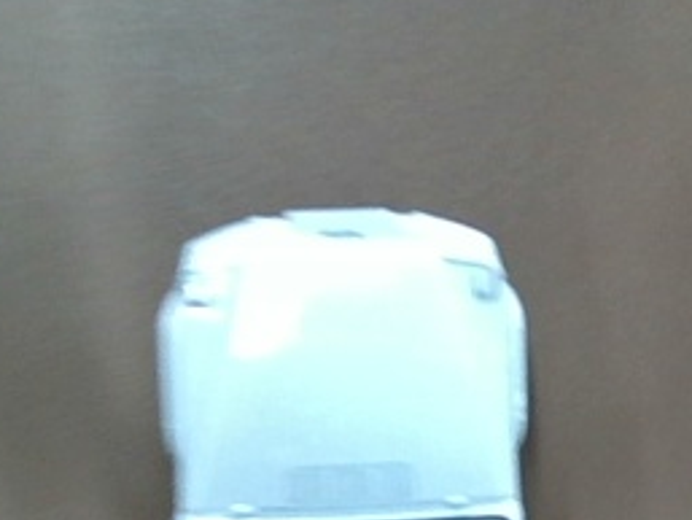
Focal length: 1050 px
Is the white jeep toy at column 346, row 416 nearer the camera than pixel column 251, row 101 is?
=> yes
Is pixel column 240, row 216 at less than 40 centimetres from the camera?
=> yes
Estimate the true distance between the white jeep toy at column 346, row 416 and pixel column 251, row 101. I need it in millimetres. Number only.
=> 54
